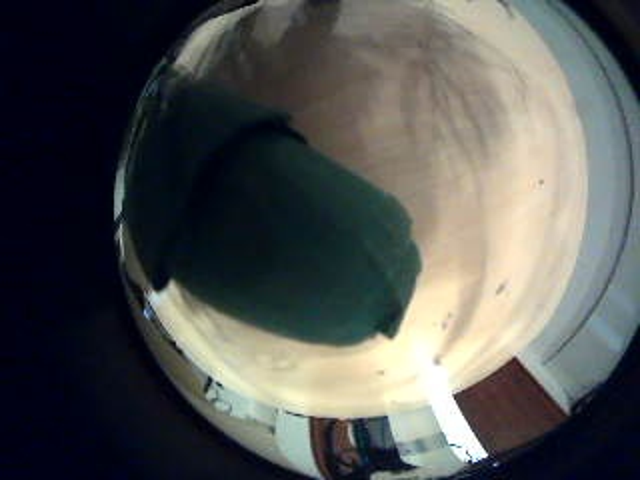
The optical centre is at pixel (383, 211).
**Question:** From the camera's point of view, is the spot at <465, 217> more than 3 cm away?
**Answer:** yes

**Question:** What's the depth to the spot at <463, 325>? Use centimetres. No need to be exact. Number only.
**Answer:** 6

**Question:** Tell me how far into the scene the spot at <481, 175> sits, measured from the camera. Use centimetres. No need to be exact. Number only.
**Answer:** 4

